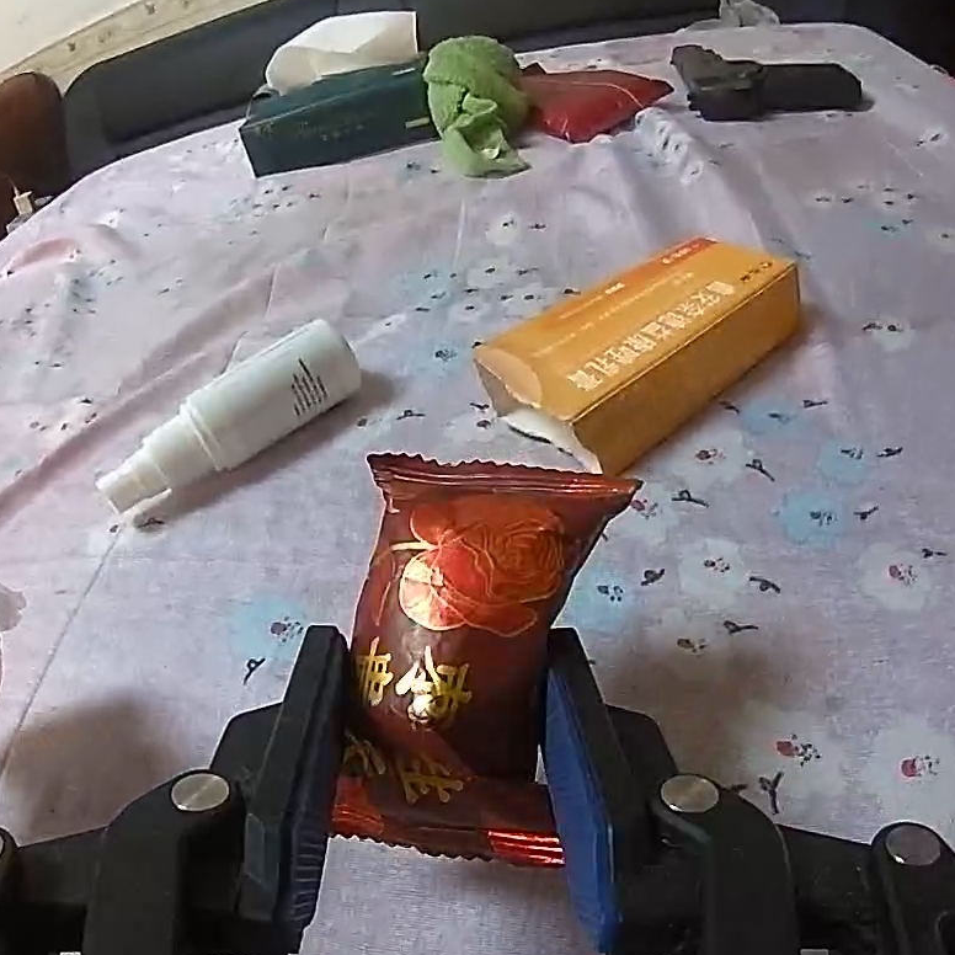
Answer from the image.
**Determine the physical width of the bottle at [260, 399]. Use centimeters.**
2.9 cm

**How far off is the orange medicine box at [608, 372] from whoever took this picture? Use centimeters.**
20.7 cm

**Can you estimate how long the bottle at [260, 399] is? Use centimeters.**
9.8 cm

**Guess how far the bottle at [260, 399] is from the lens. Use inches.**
9.8 in

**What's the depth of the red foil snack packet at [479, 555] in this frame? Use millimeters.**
116 mm

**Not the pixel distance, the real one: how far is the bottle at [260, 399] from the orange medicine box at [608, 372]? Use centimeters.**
11.4 cm

